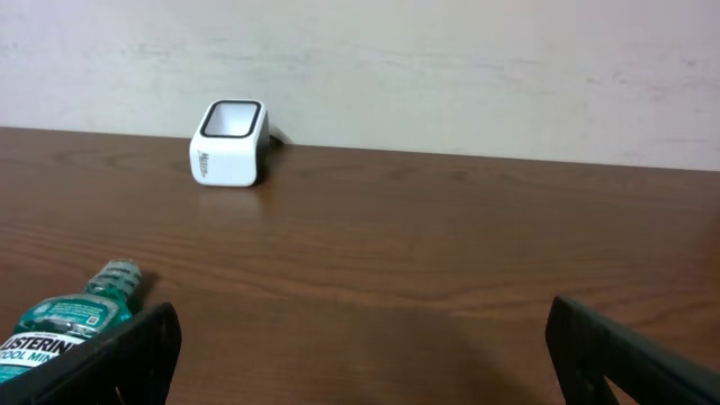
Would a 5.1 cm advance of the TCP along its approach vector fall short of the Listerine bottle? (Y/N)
Y.
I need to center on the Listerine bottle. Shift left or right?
Left.
